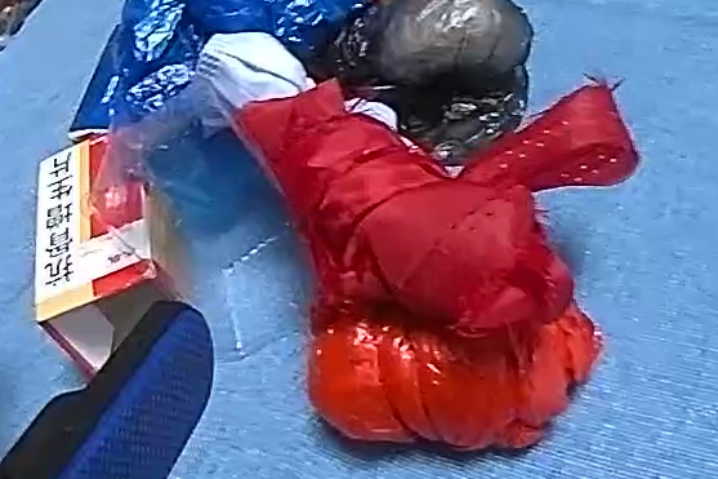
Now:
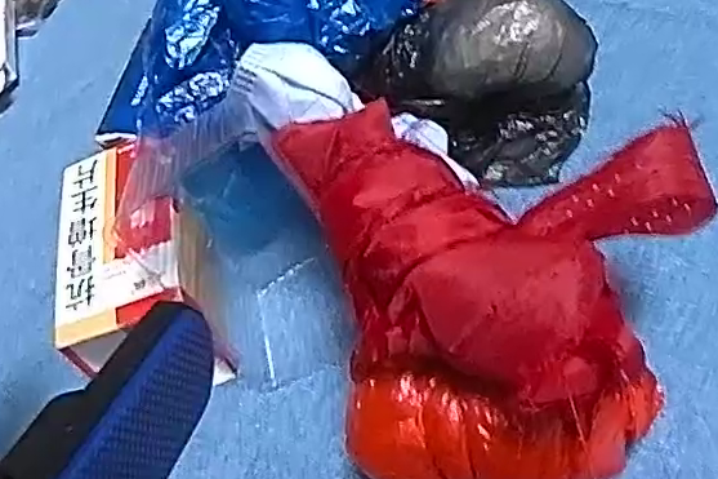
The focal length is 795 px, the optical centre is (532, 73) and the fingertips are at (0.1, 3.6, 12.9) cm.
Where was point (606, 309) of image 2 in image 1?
[537, 244]
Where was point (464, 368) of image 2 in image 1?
[412, 305]
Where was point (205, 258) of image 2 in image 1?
[175, 238]
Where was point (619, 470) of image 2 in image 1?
[562, 410]
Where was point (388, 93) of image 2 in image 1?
[341, 78]
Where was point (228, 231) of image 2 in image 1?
[196, 215]
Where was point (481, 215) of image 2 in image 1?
[423, 169]
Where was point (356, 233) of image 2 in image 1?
[312, 191]
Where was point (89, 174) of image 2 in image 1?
[64, 165]
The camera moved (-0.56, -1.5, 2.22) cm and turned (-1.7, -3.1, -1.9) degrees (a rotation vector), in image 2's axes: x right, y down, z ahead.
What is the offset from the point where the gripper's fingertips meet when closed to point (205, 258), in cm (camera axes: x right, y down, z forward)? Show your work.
Same point in image 1: (175, 238)
Lens distortion: noticeable, but triangulation still works here
Without the rotation = (175, 238) rotated by (1.7, 3.1, 1.9) degrees = (223, 199)
Disparity in y = 199 - 258 = -59 px
Pixels from centre = 199 - 73 = 126 px
Depth = (focal length · move down - pixels from centre · move ahead) / disparity = (795 · (-1.5) - 126 · 2.22) / (-59) = (-1192.5 - 279.72) / (-59) = -1472.22 / (-59) = 25.0 cm
Right of the camera ≈ -11.1 cm
Down from the camera ≈ 6.3 cm
Offset = (right, down, depth) - fingertips = (-11.1, 6.3, 25.0) - (0.1, 3.6, 12.9) = (-11.2, 2.7, 12.1) cm
Between the fingers? no
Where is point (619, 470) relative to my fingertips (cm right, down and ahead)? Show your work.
Same point in image 1: (562, 410)
Lens distortion: too large to triangulate
Depth by eye ≈ 18.2 cm
Right of the camera ≈ 2.2 cm
Down from the camera ≈ 10.0 cm
Offset = (right, down, depth) - fingertips = (2.2, 10.0, 18.2) - (0.1, 3.6, 12.9) = (2.1, 6.4, 5.3) cm
Between the fingers? no
